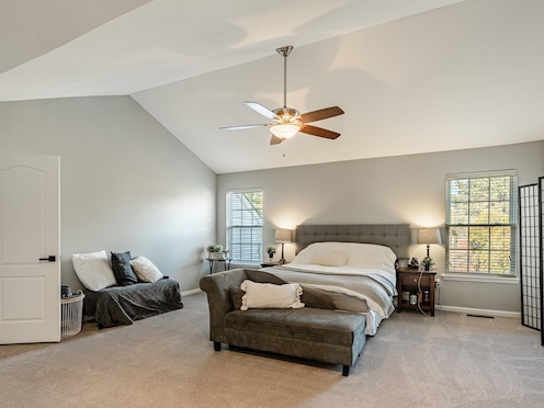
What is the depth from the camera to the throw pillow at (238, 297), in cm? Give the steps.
Opposite edges: (237, 287), (237, 310)
Actual size across the line of sight ~ 26.9 cm
Apparent size = 310 - 287 = 23 px
Focal length ~ 310 px
Distance = focal length * actual size / apparent size = 310 * 26.9 / 23 = 362.6 cm
